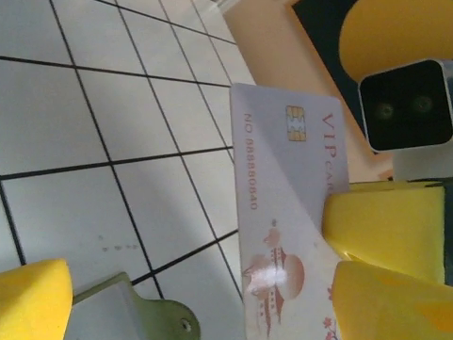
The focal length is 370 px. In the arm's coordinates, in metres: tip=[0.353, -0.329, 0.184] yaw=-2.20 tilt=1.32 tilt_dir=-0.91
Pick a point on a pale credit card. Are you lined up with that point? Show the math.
Pale credit card: pixel (286, 198)
Spot straight below the gripper: left of the image
Offset right in the image ≈ 0.020 m
Offset up in the image ≈ 0.026 m
Image right, in the arm's axes = (cos(yaw), sin(yaw)) = (cos(-2.20), sin(-2.20)) = (-0.589, -0.808)
Image up, in the arm's axes = (-sin(yaw), cos(yaw)) = (0.808, -0.589)
Move = offset right * image right + offset up * image up = 0.020 * (-0.589, -0.808) + 0.026 * (0.808, -0.589) = (0.009, -0.031) m
Goal = tip + move = (0.353, -0.329) + (0.009, -0.031) = (0.362, -0.360) m
Length of the move = sqrt(0.009^2 + (-0.031)^2) = 0.032 m
Lined up (within 0.02 m)? 0.032 >= 0.02, so no
